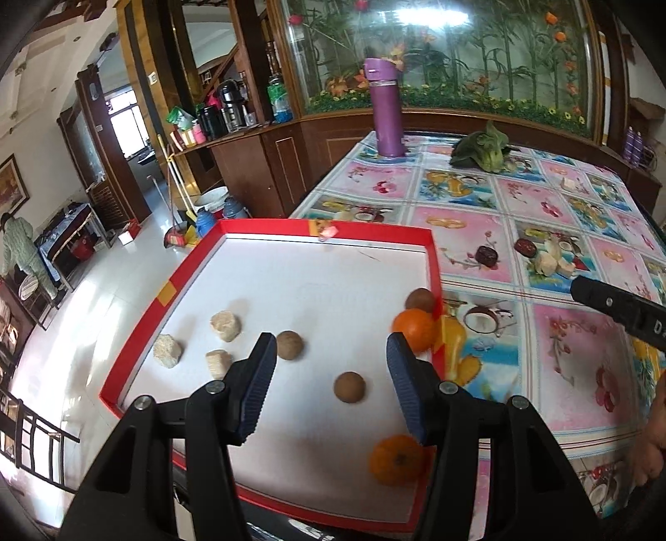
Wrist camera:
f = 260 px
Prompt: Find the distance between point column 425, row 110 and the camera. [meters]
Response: The camera is 1.023 meters from point column 425, row 110.

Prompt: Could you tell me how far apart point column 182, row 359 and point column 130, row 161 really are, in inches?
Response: About 198.0 inches.

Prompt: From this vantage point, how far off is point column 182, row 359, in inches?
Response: 7.7 inches from the camera.

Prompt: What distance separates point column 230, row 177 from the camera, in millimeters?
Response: I'd say 1533 millimeters.

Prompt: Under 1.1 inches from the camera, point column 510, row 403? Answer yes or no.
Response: no

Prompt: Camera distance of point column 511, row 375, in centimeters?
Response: 15.0 centimeters or so.

